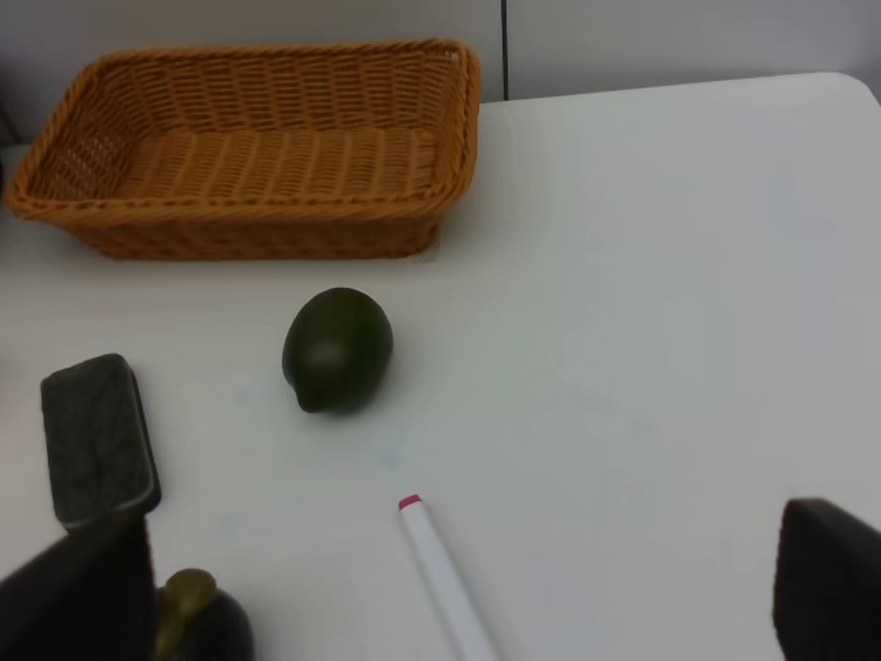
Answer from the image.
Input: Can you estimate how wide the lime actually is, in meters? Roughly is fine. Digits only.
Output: 0.06
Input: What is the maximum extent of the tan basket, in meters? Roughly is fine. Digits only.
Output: 0.30
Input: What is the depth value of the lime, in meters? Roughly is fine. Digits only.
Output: 0.44
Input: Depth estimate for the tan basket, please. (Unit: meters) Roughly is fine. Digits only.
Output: 0.53
